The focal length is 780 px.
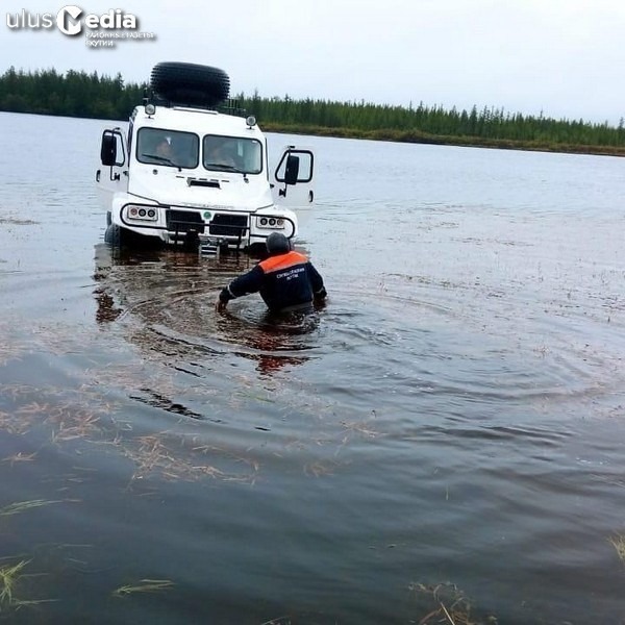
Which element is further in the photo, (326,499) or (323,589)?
(326,499)

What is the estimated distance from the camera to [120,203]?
487 inches

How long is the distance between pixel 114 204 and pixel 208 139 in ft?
7.03

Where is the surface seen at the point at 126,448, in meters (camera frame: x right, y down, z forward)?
(-1.14, 0.83, 4.76)

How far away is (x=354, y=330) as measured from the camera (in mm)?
8086

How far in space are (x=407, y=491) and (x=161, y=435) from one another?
1.62 m

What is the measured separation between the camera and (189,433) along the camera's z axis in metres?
5.06

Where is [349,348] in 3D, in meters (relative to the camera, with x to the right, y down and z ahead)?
(0.35, 0.34, 7.44)

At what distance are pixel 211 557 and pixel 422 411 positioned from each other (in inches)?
101

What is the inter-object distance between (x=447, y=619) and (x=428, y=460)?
170cm

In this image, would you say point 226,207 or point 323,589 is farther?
point 226,207

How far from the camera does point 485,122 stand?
72.5 metres

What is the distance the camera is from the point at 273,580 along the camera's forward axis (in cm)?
346

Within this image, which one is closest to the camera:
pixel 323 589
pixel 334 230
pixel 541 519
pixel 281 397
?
pixel 323 589

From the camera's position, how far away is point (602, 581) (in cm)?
363

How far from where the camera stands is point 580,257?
15.6 metres

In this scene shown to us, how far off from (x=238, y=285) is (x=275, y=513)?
4.20 metres

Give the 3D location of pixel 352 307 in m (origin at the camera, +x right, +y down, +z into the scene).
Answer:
(0.48, -0.06, 9.24)

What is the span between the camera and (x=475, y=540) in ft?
12.9

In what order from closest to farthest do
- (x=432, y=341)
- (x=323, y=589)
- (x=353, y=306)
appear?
(x=323, y=589) → (x=432, y=341) → (x=353, y=306)

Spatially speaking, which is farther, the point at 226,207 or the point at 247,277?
the point at 226,207

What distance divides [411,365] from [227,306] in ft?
9.23

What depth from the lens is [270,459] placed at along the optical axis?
4738 mm
